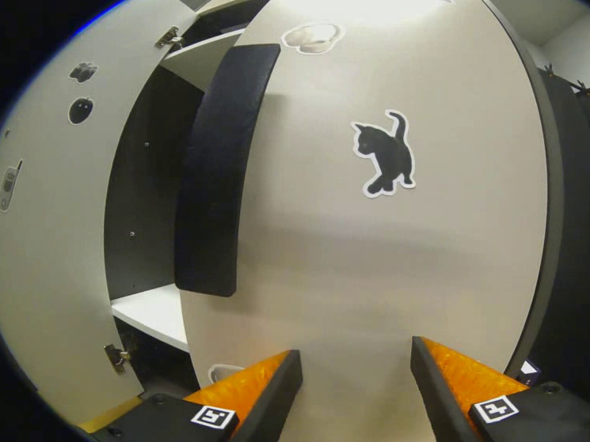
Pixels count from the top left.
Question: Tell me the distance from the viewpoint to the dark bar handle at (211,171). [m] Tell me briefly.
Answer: I'd say 0.130 meters.

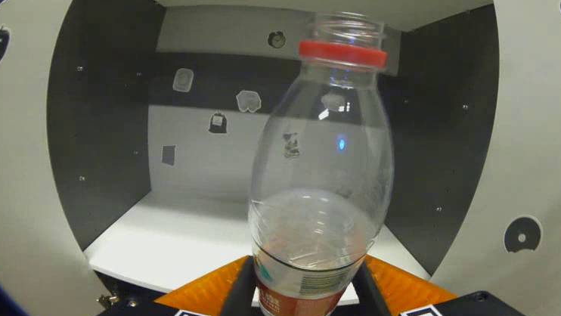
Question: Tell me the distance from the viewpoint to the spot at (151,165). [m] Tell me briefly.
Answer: I'd say 0.473 meters.

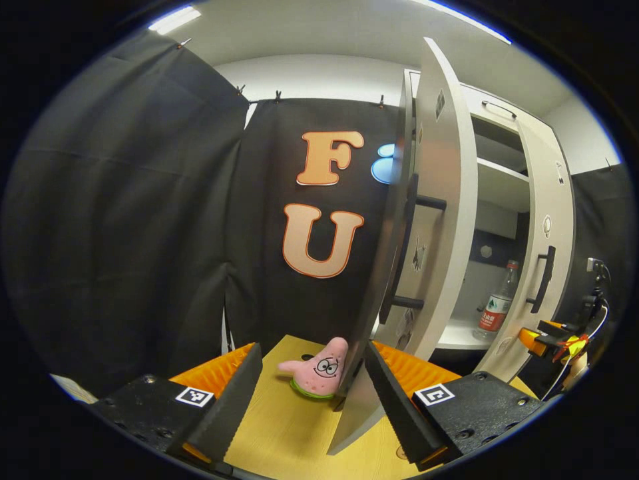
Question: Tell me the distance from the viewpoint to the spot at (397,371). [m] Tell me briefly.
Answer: I'd say 0.094 meters.

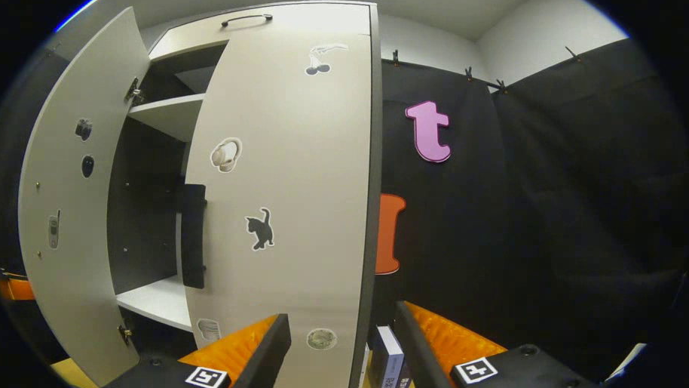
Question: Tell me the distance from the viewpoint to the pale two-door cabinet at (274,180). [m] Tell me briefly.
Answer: I'd say 0.317 meters.

